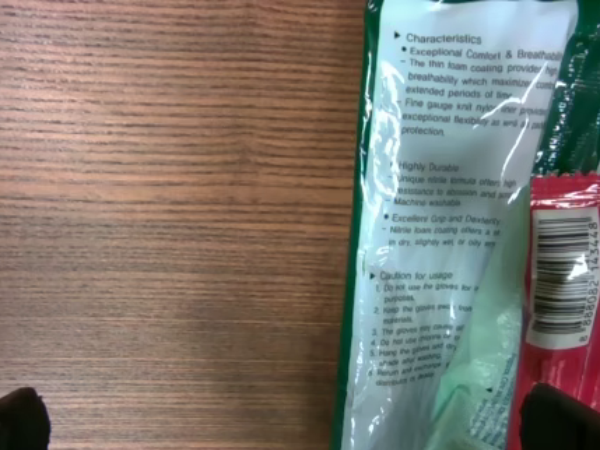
What's the approach distance from the fingertips to the package at (459, 81)? Use centimeters. Format: JSON
Answer: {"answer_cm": 6.2}
Check whether the red pack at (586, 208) sits less than 14 centimetres away from the jaw tips. Format: JSON
Answer: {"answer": true}
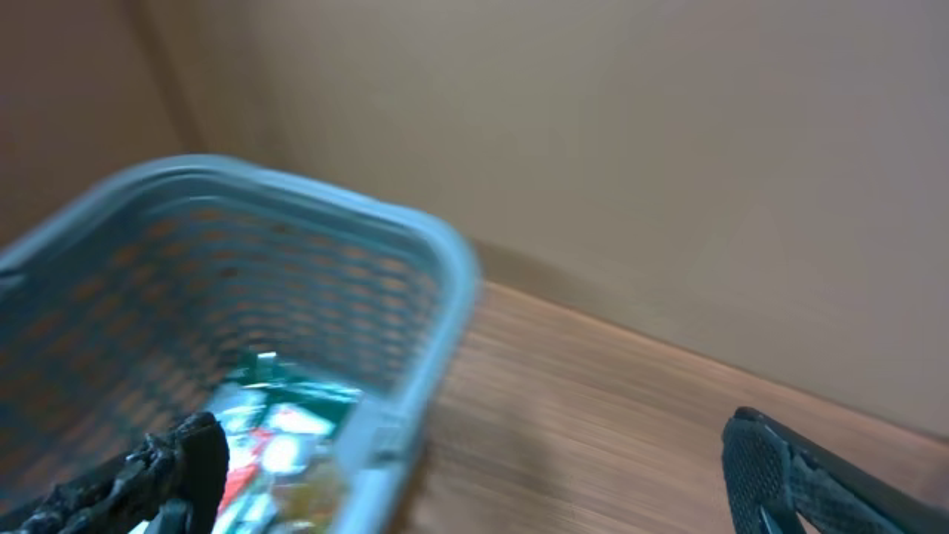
What's the approach distance from the fingertips to the grey plastic shopping basket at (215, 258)? Use centimeters. Format: JSON
Answer: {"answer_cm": 31.8}
